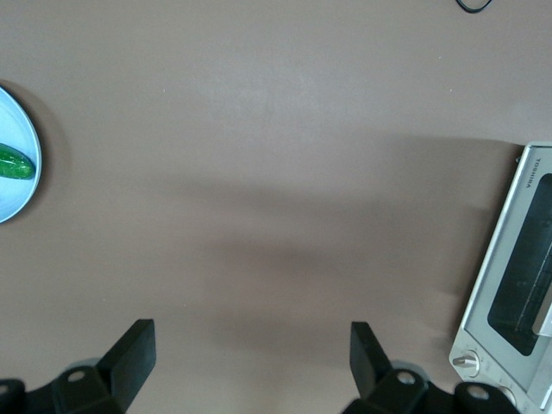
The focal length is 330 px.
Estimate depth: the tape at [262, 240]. tape not visible
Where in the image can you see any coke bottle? no coke bottle in view
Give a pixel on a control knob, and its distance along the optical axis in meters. [466, 360], 0.492 m
